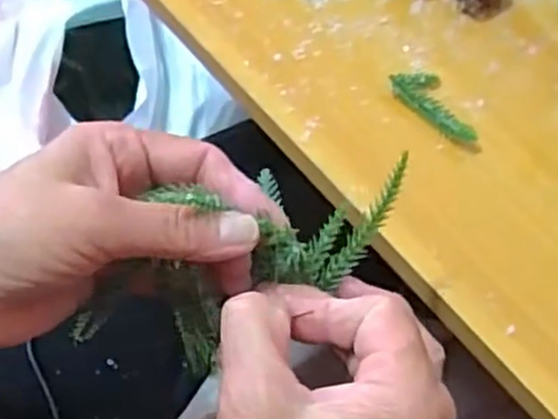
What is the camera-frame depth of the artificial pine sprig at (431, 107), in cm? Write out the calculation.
Edges: (393, 74), (477, 143)
Real size parallel to the image plane ≈ 5.7 cm
Size in the image = √((477 - 393)² + (143 - 74)²) = 109 px
Focal length ≈ 730 px
Depth = focal length · real size / size in the image = 730 · 5.7 / 109 = 38.2 cm
